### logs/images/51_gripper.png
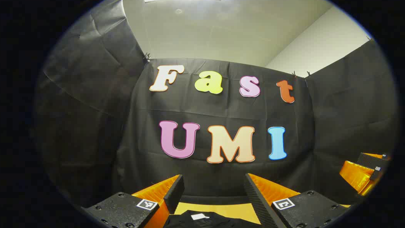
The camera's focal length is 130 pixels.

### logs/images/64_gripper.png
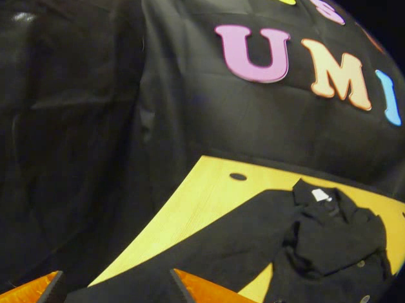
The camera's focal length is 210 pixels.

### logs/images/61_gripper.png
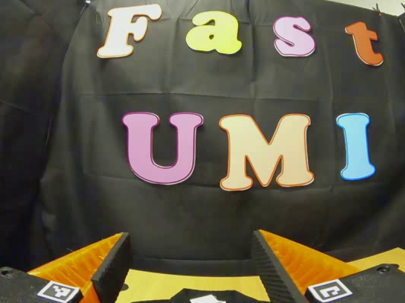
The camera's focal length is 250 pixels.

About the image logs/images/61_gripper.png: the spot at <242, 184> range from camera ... 78.4 cm
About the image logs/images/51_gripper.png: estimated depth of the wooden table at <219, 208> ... 50.3 cm
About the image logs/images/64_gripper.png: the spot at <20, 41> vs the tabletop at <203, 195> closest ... the spot at <20, 41>
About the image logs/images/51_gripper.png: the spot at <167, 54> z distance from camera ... 202.6 cm
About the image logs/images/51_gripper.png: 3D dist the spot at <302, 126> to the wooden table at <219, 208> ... 89.2 cm
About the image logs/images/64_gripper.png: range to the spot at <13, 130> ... 22.2 cm
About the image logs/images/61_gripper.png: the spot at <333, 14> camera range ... 83.8 cm
